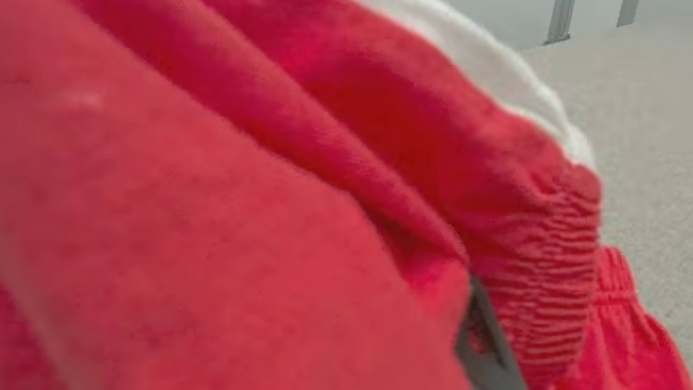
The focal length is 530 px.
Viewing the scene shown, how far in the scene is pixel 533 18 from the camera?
96.4 cm

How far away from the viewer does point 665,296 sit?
19.4 centimetres

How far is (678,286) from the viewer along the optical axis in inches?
7.79

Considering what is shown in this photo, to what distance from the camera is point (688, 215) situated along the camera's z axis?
0.792 ft

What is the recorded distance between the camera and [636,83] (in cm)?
40.5

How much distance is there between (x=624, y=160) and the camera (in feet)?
0.953

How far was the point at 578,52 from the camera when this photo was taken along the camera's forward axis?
48.6 cm

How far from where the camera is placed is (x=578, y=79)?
0.415 meters
